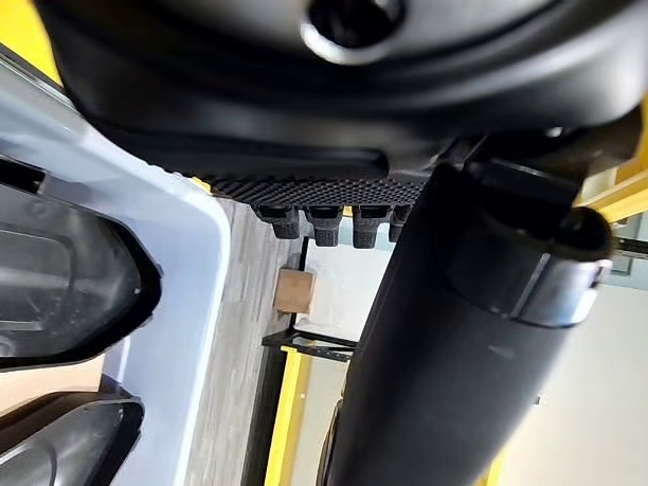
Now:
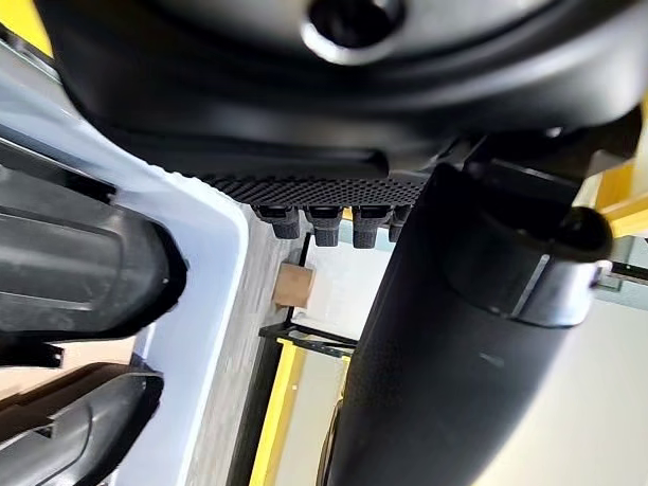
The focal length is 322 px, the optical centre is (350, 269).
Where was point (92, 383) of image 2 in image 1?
[50, 416]
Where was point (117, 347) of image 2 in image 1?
[77, 373]
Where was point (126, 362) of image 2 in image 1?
[94, 389]
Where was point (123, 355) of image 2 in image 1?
[88, 381]
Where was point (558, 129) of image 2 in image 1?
on the gripper
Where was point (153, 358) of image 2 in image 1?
[129, 381]
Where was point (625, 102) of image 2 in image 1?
on the gripper
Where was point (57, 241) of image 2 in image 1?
out of view
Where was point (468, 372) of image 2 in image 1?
on the gripper
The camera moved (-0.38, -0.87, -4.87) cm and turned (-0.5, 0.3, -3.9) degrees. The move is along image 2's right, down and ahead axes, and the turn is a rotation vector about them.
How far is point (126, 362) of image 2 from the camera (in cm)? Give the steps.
Same point in image 1: (94, 389)
Lens distortion: small
Corrected for the turn = (94, 389) rotated by (0.5, -0.3, 3.9) degrees = (85, 369)
Disparity in x = 85 − 126 = -41 px
Pixels from centre = 85 − 350 = -265 px
Depth = (focal length × move right − pixels from centre × move ahead) / disparity = (322 × (-0.38) − (-265) × (-4.87)) / (-41) = (-122.36 − 1290.55) / (-41) = -1412.91 / (-41) = 34.5 cm
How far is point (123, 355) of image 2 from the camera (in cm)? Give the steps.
Same point in image 1: (88, 381)
Lens distortion: small
Corrected for the turn = (88, 381) rotated by (0.5, -0.3, 3.9) degrees = (79, 360)
Disparity in x = 79 − 123 = -44 px
Pixels from centre = 79 − 350 = -271 px
Depth = (focal length × move right − pixels from centre × move ahead) / disparity = (322 × (-0.38) − (-271) × (-4.87)) / (-44) = (-122.36 − 1319.77) / (-44) = -1442.13 / (-44) = 32.8 cm
